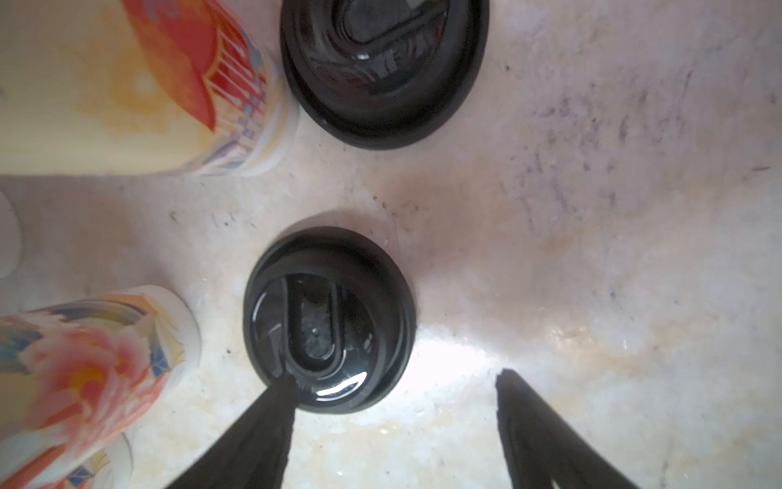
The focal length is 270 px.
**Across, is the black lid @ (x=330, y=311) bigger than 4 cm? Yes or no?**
yes

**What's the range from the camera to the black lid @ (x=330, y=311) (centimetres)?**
About 11.9 cm.

